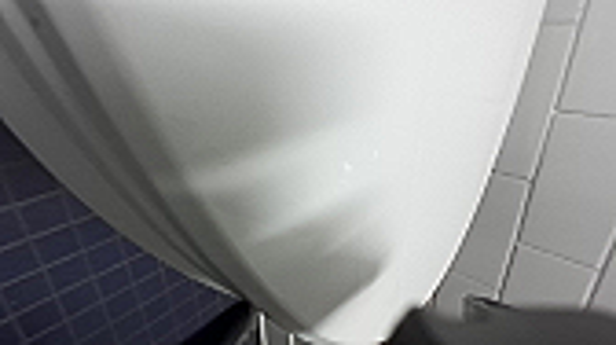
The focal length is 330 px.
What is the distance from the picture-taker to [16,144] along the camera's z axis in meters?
0.405

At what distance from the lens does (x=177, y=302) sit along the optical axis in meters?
0.633

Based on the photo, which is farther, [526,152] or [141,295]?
[141,295]

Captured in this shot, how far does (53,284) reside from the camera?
1.525ft

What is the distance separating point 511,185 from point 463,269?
135mm

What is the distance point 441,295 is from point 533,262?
0.134 m

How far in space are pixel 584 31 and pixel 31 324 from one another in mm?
744

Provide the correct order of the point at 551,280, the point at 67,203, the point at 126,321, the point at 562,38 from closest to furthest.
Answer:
the point at 562,38, the point at 551,280, the point at 67,203, the point at 126,321

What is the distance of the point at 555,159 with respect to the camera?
1.140ft

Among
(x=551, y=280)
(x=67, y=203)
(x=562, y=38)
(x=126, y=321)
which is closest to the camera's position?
(x=562, y=38)

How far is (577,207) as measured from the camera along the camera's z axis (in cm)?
34.8

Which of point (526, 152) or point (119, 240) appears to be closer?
point (526, 152)

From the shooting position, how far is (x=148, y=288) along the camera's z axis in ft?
1.895

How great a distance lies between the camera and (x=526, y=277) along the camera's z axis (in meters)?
0.400

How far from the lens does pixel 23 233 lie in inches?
16.77

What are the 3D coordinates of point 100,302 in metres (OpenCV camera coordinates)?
(-0.323, 0.192, 0.522)

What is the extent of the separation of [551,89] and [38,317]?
0.701 metres

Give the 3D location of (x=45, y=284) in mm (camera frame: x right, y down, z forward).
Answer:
(-361, 143, 458)

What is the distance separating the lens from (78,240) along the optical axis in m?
0.476

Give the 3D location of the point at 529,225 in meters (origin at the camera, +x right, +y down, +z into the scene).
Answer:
(0.264, 0.051, 0.382)

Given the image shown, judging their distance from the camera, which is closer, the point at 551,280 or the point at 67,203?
the point at 551,280

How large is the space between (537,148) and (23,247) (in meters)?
0.639

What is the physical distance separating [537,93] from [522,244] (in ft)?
0.576
